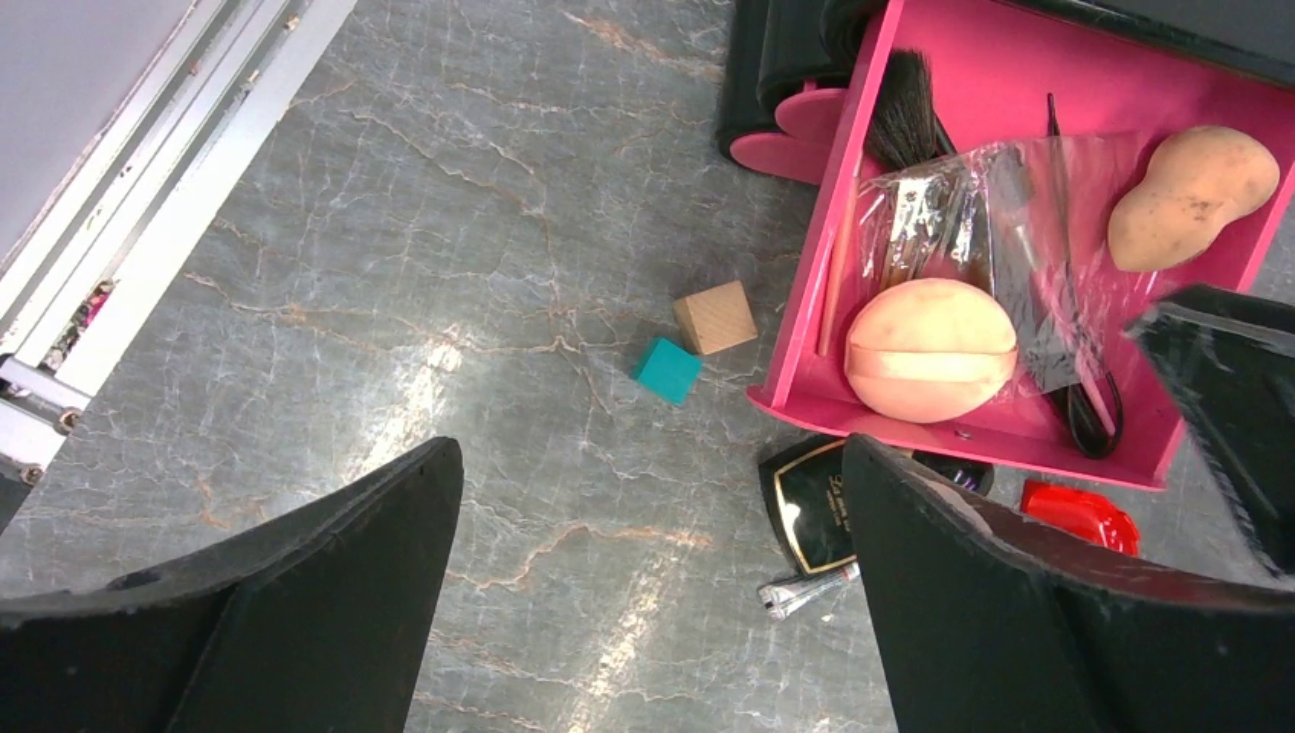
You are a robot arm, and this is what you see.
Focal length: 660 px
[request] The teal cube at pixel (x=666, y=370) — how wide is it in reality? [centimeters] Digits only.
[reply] 2.8
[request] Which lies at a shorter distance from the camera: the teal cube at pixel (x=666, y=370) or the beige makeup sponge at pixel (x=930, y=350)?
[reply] beige makeup sponge
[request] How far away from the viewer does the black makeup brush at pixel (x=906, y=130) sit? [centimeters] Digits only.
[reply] 21.9
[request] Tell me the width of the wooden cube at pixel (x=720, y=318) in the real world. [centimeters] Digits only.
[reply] 3.4
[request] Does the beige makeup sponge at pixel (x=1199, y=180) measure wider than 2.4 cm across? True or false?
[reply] true
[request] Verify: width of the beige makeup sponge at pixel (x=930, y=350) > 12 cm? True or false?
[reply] false
